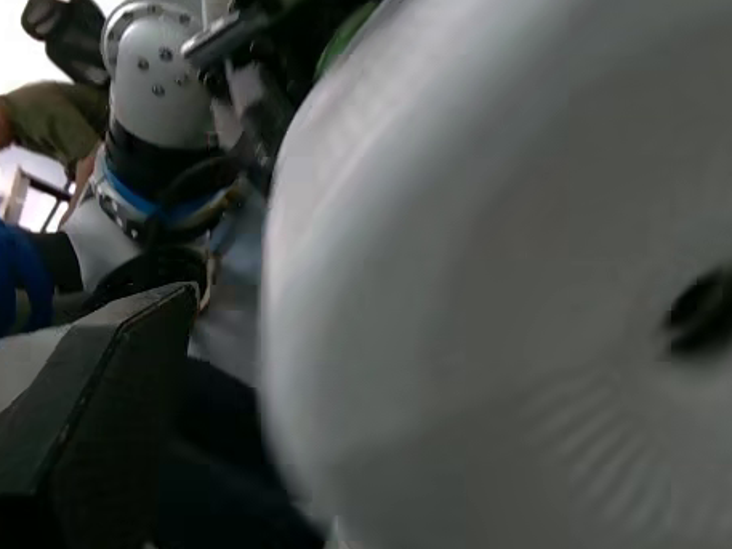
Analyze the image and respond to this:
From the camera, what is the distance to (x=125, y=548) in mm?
76

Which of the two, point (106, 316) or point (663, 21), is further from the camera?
point (106, 316)

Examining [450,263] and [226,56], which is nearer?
[450,263]

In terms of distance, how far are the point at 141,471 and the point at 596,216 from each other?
0.06m

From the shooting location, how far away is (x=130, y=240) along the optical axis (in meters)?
0.32

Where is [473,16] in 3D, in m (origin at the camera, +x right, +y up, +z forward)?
(0.011, 0.027, 0.063)

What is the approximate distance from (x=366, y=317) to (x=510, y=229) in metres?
0.02

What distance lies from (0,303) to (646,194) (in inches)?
11.10

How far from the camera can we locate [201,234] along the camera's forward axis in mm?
333

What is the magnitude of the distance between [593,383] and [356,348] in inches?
1.08

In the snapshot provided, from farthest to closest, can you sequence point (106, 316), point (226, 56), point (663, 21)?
point (226, 56) > point (106, 316) > point (663, 21)

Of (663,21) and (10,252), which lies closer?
(663,21)

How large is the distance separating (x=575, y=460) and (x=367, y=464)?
24 mm

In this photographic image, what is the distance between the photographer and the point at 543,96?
5.9cm

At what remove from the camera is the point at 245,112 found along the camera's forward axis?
5.63 inches

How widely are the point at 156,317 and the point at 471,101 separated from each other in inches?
2.22

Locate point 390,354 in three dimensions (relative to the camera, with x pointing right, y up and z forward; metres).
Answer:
(0.003, -0.009, 0.069)

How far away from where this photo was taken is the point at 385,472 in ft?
0.24

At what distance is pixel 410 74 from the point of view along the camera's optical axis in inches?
2.66

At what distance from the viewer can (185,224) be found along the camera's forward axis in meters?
0.32

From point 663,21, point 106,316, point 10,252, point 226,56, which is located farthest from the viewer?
point 10,252

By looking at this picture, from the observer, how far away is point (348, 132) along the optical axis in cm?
7.3

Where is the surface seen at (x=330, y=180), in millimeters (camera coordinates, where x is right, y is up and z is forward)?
(-4, 11, 70)
